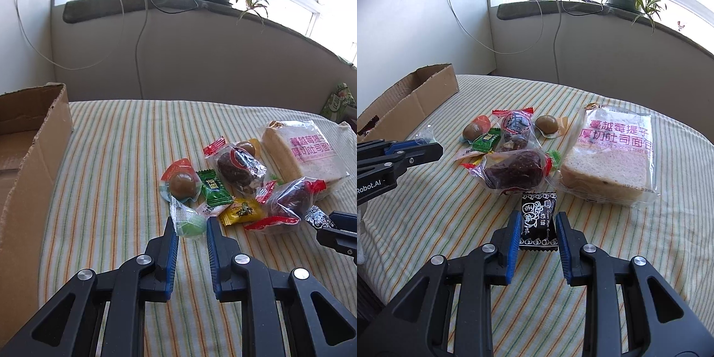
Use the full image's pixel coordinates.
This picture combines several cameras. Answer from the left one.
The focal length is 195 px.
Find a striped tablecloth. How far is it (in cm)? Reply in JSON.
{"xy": [114, 164], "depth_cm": 18.8}
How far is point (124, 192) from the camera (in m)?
0.170
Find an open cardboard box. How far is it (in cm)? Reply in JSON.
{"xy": [35, 164], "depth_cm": 11.2}
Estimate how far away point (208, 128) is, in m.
0.259
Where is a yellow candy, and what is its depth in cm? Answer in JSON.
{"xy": [242, 211], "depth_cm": 16.8}
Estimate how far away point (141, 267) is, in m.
0.072
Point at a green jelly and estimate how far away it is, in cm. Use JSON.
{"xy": [188, 226], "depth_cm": 10.9}
